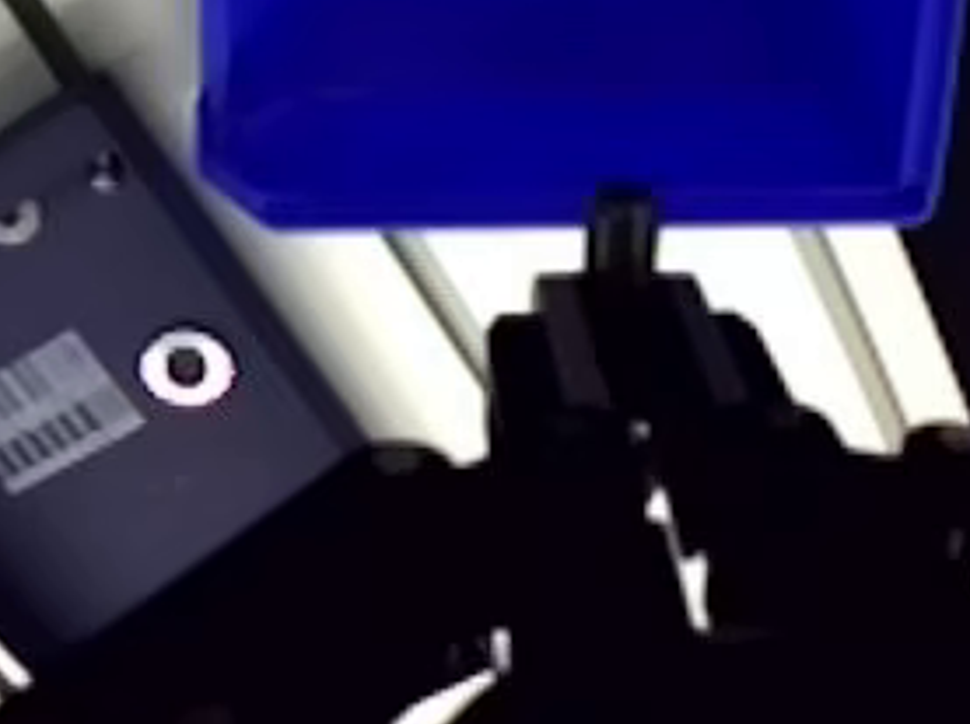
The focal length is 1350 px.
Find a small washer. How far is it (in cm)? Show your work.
Position in the image: (187, 358)
Endpoints: (141, 368), (236, 368)
Size in the image = 236 − 141 = 95 px
Real size ≈ 2.6 cm
Depth = focal length × real size / size in the image = 1350 × 2.6 / 95 = 36.9 cm
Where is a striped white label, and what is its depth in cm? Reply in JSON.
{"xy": [47, 410], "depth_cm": 37.5}
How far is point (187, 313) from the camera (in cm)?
36.6
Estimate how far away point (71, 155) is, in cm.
32.2
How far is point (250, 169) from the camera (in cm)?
30.4
